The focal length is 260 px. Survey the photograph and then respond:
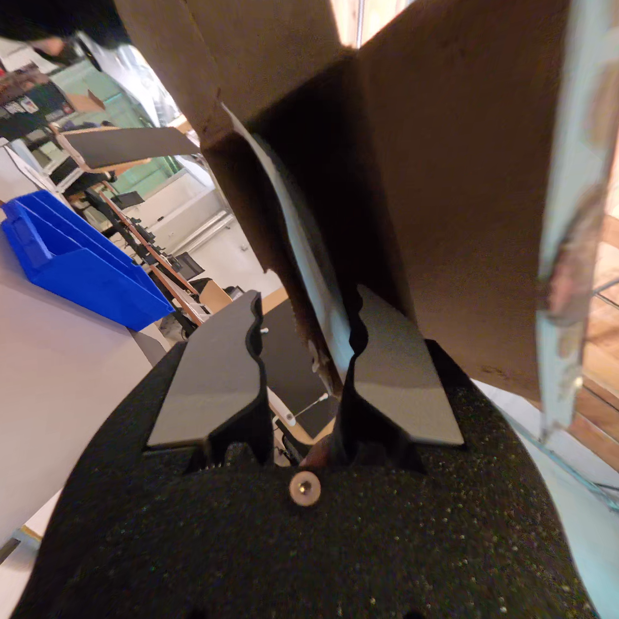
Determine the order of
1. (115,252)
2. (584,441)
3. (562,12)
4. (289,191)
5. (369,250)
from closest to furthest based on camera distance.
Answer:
1. (562,12)
2. (289,191)
3. (369,250)
4. (115,252)
5. (584,441)

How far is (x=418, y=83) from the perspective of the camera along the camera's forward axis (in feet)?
0.247

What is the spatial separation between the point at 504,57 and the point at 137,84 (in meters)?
7.201

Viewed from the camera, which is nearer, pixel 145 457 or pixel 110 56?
pixel 145 457

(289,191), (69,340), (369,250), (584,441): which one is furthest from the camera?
(584,441)

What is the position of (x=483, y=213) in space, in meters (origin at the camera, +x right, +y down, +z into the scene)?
(0.055, -0.030, 0.082)

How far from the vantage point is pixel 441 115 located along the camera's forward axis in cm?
7.6

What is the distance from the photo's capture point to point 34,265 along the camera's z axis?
0.422m

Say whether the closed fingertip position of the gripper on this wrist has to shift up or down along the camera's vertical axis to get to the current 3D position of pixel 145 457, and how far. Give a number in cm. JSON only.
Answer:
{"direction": "down", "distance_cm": 4.3}

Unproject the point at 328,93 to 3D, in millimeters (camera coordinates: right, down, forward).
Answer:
(7, -78, 94)

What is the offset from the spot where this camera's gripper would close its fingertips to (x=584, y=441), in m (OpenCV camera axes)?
(3.788, 1.829, 3.427)

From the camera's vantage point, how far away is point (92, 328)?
48.6 centimetres

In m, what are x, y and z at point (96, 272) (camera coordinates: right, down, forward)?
(-0.397, -0.069, 0.484)

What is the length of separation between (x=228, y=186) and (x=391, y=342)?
0.085m

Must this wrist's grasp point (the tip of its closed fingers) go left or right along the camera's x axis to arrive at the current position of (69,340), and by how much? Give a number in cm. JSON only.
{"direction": "left", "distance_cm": 36.8}

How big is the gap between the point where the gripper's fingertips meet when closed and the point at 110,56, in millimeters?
7209

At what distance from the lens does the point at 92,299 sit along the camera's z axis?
1.705ft

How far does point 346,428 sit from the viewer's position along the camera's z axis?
84mm

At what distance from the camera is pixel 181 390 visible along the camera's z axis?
0.074 m

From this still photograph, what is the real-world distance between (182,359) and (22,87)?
122.6 cm

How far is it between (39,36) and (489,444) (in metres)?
0.359

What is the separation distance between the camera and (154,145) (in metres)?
1.101

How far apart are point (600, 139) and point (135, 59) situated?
6974 millimetres

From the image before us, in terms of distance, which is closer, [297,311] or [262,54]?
[262,54]

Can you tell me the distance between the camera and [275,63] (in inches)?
3.20

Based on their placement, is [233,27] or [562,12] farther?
[233,27]
